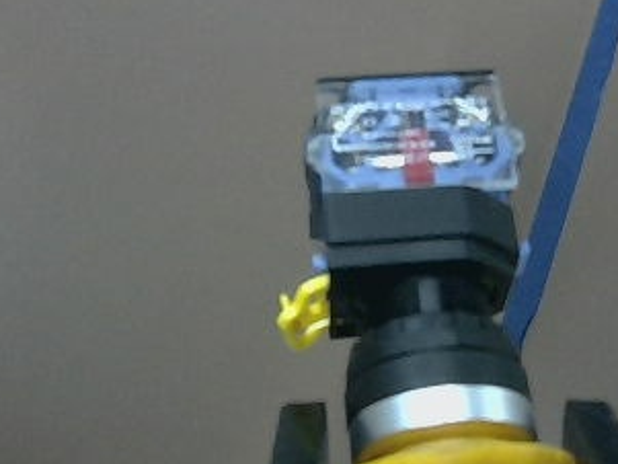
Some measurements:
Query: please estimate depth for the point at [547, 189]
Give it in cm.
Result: 29.0
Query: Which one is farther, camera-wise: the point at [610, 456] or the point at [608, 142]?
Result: point at [608, 142]
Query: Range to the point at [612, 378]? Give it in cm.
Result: 28.9
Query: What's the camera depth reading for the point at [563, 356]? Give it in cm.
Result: 28.7
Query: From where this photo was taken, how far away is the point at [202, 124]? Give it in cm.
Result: 27.8
